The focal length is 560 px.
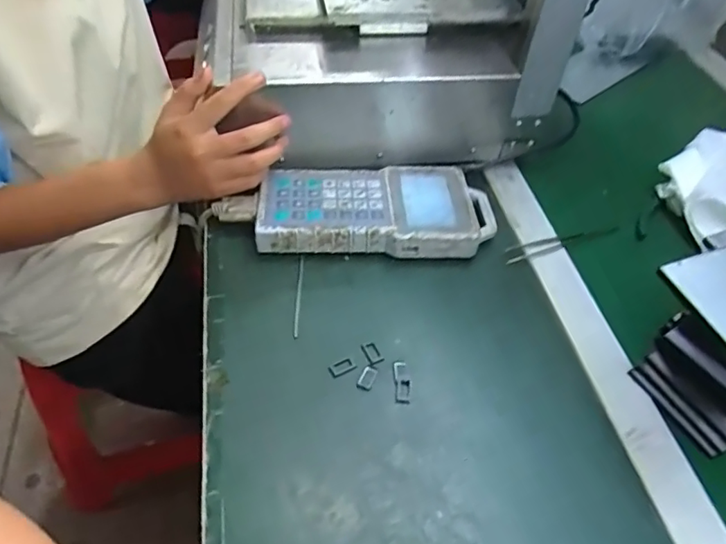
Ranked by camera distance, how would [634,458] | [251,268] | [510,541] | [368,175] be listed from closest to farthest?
1. [510,541]
2. [634,458]
3. [251,268]
4. [368,175]

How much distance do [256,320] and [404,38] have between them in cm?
32.6

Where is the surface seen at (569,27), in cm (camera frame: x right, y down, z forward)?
(18.6, -22.1, 50.3)

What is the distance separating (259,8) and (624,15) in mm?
539

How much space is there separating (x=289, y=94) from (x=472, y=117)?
0.184 meters

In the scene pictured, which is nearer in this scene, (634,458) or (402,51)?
(634,458)

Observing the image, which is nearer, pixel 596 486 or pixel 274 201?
pixel 596 486

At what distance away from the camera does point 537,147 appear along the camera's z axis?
60.1cm

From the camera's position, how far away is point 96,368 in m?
0.736

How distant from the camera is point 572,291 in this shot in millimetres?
514

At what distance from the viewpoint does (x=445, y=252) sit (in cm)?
50.9

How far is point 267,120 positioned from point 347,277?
16.2cm

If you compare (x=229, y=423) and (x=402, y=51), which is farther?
(x=402, y=51)

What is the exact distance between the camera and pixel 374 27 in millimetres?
568

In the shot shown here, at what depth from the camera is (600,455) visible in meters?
0.410

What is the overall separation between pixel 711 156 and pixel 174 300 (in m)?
0.693

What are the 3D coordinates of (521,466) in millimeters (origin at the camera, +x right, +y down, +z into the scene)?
(114, 140, 401)

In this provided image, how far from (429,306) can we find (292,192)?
0.169 meters

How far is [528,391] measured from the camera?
437mm

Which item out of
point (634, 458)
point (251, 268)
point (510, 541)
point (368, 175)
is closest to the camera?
point (510, 541)

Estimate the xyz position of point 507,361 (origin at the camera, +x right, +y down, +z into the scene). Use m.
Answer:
(0.117, 0.073, 0.451)

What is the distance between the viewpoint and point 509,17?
571 millimetres

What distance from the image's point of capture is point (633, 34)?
79.7cm
